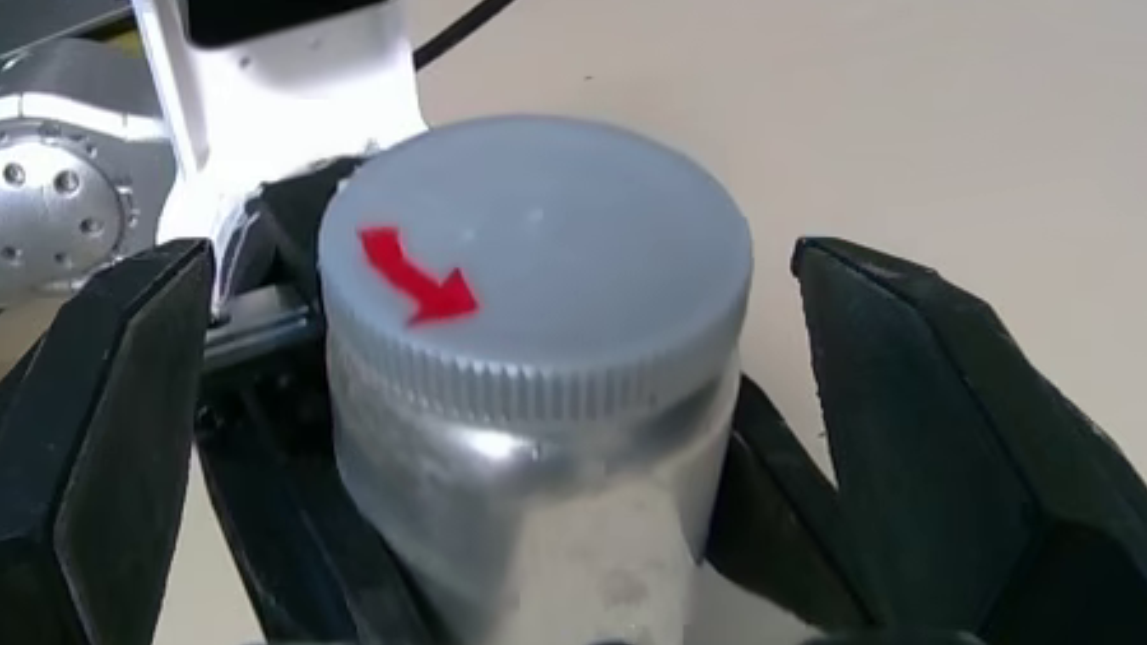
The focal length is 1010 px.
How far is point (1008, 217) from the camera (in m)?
0.377
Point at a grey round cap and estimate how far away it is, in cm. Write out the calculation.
Location: (531, 268)
Edge pixels: (322, 272), (750, 272)
Span in the image = 750 − 322 = 428 px
True span ≈ 4.6 cm
Depth = focal length × true span ÷ span in the image = 1010 × 4.6 ÷ 428 = 10.9 cm
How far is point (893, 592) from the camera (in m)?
0.100
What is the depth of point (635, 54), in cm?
51.5
